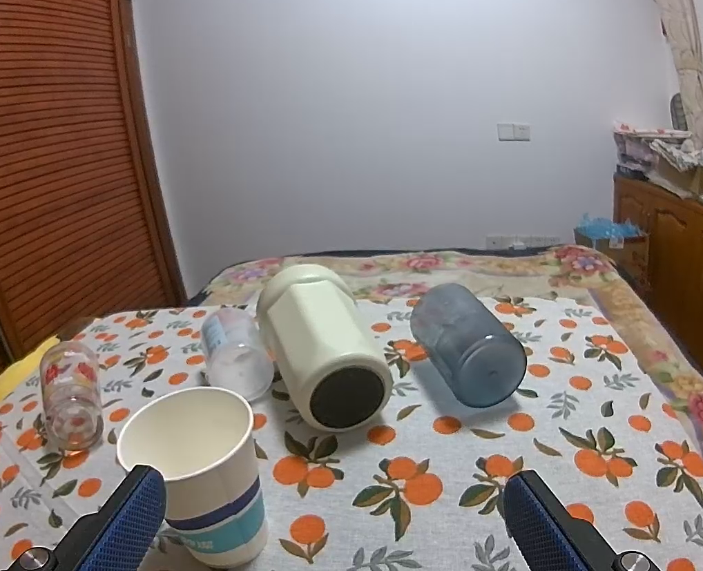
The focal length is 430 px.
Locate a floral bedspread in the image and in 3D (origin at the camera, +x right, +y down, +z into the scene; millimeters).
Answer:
(692, 390), at (675, 172, 619)

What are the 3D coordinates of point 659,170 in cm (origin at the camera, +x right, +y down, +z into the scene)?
(137.7, -57.8, 150.0)

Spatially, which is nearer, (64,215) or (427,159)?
(64,215)

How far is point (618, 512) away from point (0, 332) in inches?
41.24

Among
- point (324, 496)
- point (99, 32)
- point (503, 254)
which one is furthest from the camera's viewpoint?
point (503, 254)

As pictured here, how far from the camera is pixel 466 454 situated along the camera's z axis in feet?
0.846

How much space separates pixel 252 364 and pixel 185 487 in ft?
0.589

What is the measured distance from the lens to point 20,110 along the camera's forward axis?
0.735 metres

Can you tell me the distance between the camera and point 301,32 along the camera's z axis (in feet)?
6.268

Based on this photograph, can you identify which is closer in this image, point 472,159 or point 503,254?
point 503,254

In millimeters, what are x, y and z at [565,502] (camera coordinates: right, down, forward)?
(130, 124, 205)

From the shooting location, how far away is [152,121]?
2.144m

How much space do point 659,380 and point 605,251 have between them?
1.157m

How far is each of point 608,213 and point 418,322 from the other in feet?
7.307

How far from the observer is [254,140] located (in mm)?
2150

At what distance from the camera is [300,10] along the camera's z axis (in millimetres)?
1862

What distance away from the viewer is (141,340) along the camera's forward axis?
468 millimetres

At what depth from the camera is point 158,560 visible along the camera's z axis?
0.188m
